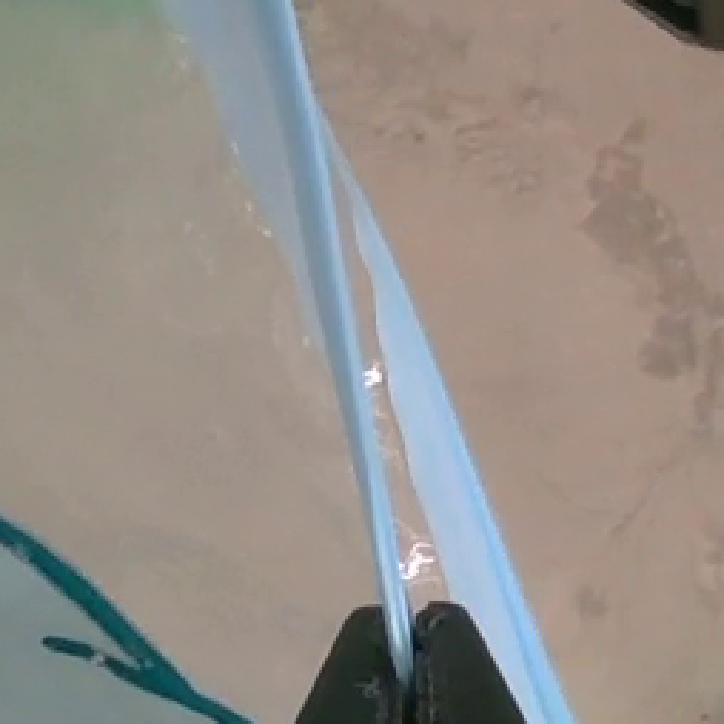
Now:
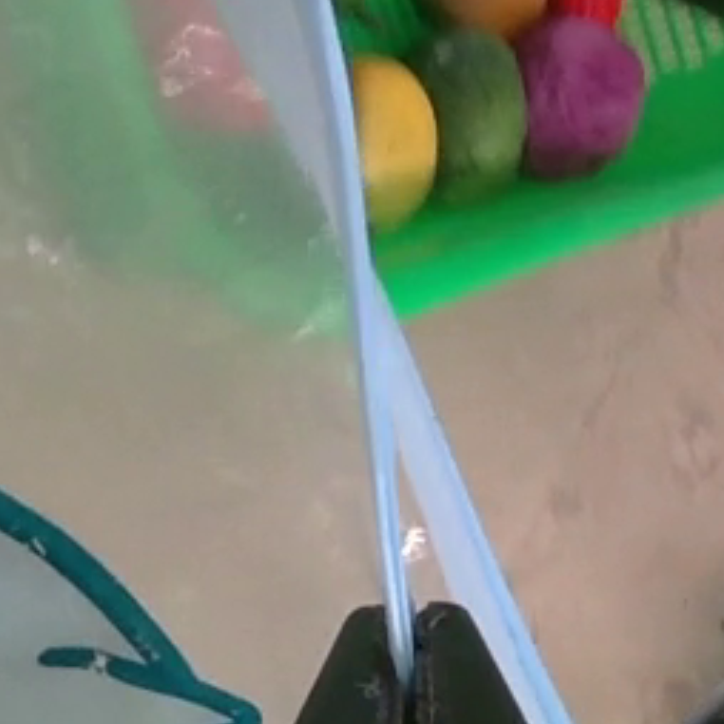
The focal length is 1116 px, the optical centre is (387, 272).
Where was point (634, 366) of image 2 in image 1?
[664, 490]
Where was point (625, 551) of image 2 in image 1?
[646, 658]
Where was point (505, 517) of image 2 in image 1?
[532, 607]
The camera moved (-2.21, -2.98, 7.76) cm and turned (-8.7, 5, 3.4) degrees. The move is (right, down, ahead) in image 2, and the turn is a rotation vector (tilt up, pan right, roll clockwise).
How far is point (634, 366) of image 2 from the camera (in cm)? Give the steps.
Same point in image 1: (664, 490)
Lens distortion: small
Corrected for the turn = (664, 490) rotated by (8.7, -5, -3.4) degrees = (566, 302)
Parallax in x = 566 − 634 = -68 px
Pixels from centre = 566 − 387 = 179 px
Depth = (focal length × move right − pixels from centre × move ahead) ÷ parallax = (1116 × (-2.21) − 179 × 7.76) ÷ (-68) = (-2466.36 − 1389.04) ÷ (-68) = -3855.4 ÷ (-68) = 56.7 cm
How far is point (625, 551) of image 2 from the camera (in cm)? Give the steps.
Same point in image 1: (646, 658)
Lens distortion: small
Corrected for the turn = (646, 658) rotated by (8.7, -5, -3.4) degrees = (553, 460)
Parallax in y = 460 − 551 = -91 px
Pixels from centre = 460 − 272 = 188 px
Depth = (focal length × move down − pixels from centre × move ahead) ÷ parallax = (1116 × (-2.98) − 188 × 7.76) ÷ (-91) = (-3325.68 − 1458.88) ÷ (-91) = -4784.56 ÷ (-91) = 52.6 cm
